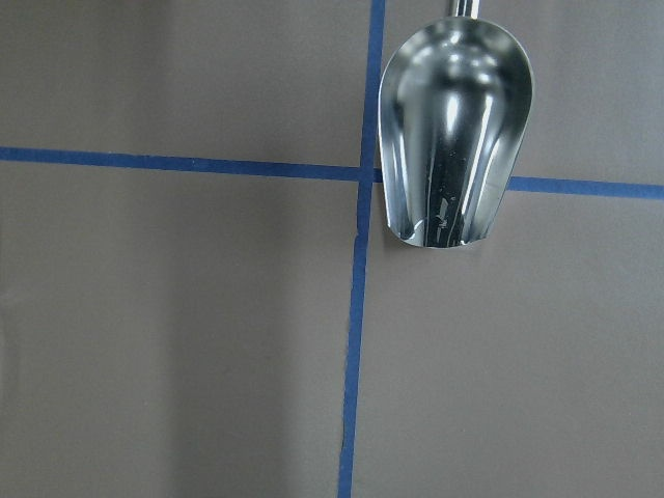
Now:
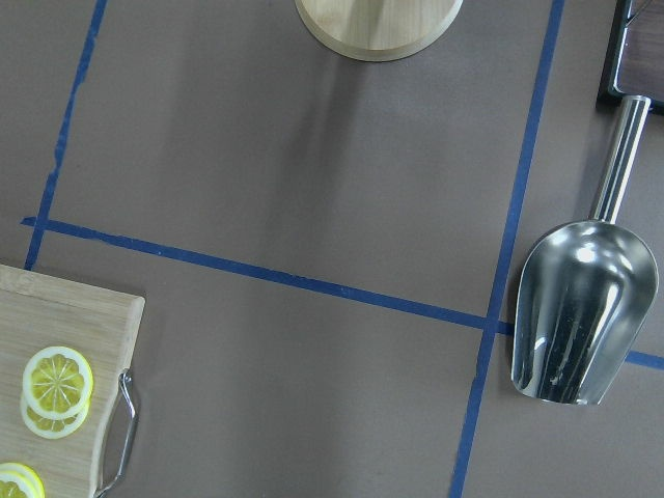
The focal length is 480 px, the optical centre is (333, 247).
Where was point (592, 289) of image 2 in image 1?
[464, 109]
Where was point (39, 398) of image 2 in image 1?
out of view
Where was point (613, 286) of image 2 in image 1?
[486, 100]
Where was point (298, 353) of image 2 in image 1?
[157, 242]
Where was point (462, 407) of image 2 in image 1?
[347, 271]
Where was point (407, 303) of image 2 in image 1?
[270, 166]
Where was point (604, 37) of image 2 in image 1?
out of view
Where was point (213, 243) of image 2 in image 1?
[37, 133]
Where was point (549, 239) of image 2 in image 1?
[405, 53]
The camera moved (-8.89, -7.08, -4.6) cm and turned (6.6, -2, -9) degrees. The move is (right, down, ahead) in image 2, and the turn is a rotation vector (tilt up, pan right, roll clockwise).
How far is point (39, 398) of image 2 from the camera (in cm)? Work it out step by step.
In image 1: out of view, so can't triangulate
Estimated depth ≈ 39.0 cm
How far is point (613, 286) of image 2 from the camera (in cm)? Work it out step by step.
In image 1: (486, 100)
Lens distortion: small
With the camera's turn undone = (486, 100) rotated by (-6.6, 2, 9) degrees = (517, 183)
Parallax in y = 183 - 286 = -103 px
Pixels from centre = 183 - 247 = -64 px
Depth = (focal length × move down - pixels from centre × move ahead) / parallax = (480 × (-7.08) - (-64) × (-4.6)) / (-103) = (-3398.4 - 294.4) / (-103) = -3692.8 / (-103) = 35.9 cm
